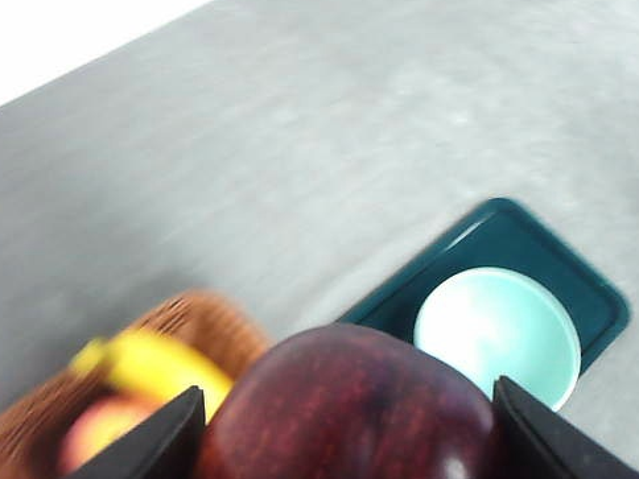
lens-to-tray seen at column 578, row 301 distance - 20.4 inches
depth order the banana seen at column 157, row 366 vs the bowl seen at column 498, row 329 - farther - The bowl
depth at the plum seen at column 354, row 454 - 3.6 inches
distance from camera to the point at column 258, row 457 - 3.7 inches
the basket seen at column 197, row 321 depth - 17.1 inches
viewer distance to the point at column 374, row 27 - 26.0 inches
